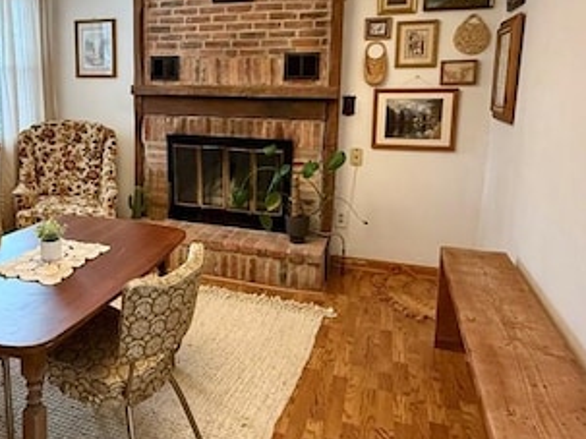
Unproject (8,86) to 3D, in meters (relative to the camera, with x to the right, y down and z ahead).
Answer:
(-2.28, -1.06, 3.46)

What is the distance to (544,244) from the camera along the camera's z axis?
235 cm

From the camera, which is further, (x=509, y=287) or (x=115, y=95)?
(x=115, y=95)

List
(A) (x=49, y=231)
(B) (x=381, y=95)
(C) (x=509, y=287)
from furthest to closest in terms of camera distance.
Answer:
(B) (x=381, y=95)
(C) (x=509, y=287)
(A) (x=49, y=231)

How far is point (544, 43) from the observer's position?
2.45 meters

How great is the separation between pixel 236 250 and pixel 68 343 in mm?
1847

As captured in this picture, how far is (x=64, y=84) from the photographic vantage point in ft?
13.3

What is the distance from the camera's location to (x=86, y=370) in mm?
1621

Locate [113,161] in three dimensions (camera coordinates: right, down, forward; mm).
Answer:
(-1456, -465, 3693)

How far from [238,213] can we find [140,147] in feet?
3.25

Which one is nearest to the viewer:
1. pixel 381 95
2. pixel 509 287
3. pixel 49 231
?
pixel 49 231

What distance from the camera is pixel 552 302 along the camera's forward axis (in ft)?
7.28

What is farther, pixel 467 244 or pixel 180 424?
pixel 467 244

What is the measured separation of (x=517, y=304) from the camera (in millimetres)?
2312

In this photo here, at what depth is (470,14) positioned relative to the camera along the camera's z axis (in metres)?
3.46

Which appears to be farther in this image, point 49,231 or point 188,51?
point 188,51

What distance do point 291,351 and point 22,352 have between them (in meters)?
1.69

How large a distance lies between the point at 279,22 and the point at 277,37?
0.11m

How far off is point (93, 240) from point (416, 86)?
8.32ft

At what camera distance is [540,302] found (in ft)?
7.66

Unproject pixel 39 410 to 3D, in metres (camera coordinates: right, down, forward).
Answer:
(-0.77, 0.57, 1.42)

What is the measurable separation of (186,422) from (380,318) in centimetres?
150

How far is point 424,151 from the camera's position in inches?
147
